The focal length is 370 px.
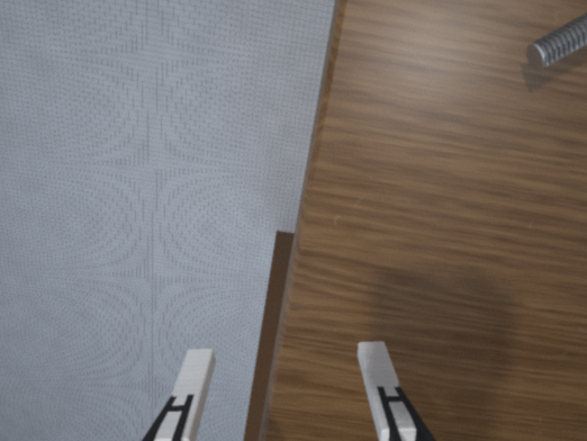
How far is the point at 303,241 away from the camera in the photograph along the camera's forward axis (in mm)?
136

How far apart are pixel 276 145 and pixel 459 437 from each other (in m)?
0.832

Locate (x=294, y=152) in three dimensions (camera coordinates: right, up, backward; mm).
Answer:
(0, 173, -947)

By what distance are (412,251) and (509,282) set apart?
0.137 ft

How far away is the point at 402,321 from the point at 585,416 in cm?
10.6

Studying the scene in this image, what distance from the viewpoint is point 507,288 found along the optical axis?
142mm

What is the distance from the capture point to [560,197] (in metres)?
0.128

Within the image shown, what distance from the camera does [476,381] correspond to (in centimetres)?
16.0

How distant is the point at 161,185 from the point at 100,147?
0.564 ft

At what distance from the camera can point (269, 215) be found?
1.013 meters

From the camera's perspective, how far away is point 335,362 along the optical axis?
0.516 ft

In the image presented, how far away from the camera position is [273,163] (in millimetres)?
959

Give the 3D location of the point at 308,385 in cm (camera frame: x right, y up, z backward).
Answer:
(0.7, -7.4, -16.3)

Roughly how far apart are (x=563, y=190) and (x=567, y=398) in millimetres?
103

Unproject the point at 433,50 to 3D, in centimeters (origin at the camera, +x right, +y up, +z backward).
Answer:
(4.2, 5.1, -11.1)

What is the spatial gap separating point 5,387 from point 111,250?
729mm

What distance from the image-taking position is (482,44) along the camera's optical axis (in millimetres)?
111

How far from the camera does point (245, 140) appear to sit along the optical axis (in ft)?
3.078
